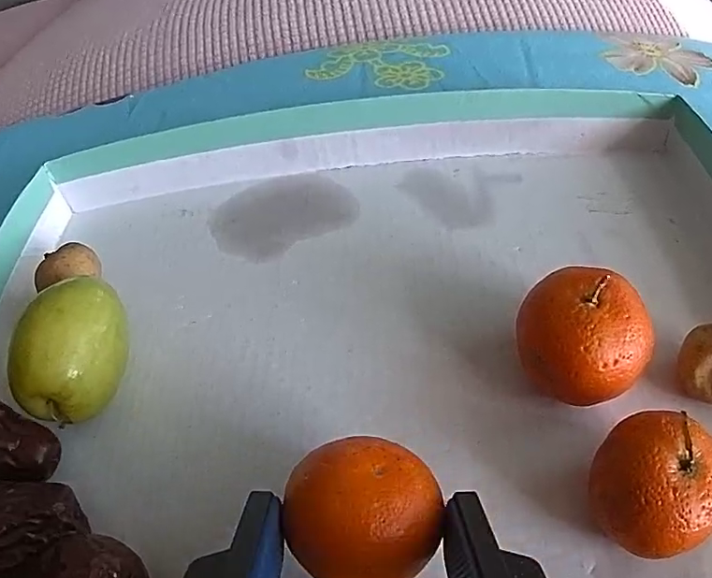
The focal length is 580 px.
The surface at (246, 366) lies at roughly 0.180 metres from the camera.
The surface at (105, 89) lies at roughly 0.384 metres from the camera.
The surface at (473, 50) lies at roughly 0.315 metres from the camera.
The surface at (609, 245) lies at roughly 0.197 metres from the camera.
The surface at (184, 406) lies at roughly 0.172 metres from the camera.
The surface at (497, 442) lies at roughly 0.151 metres from the camera.
